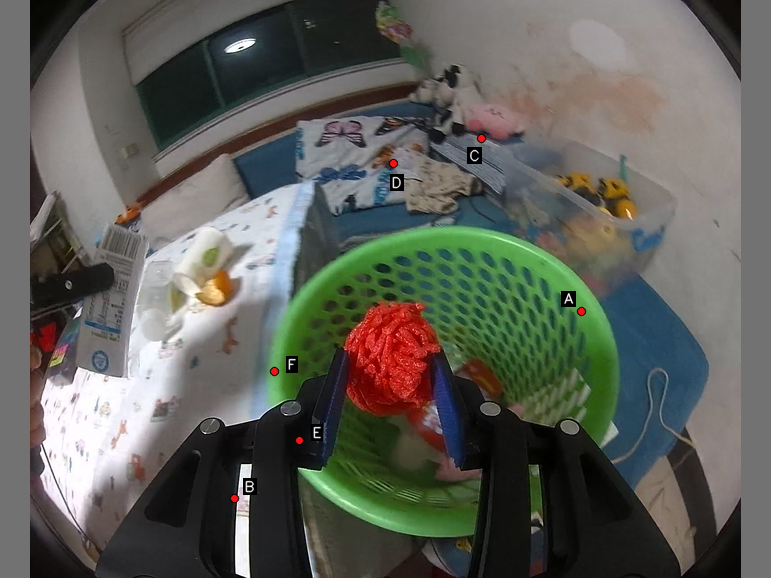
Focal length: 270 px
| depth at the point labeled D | 39.5 inches |
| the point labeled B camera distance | 2.0 inches |
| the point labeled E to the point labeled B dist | 1.1 inches |
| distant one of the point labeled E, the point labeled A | the point labeled A |
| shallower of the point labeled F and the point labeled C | the point labeled F |
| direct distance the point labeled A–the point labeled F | 9.9 inches |
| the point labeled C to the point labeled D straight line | 14.1 inches |
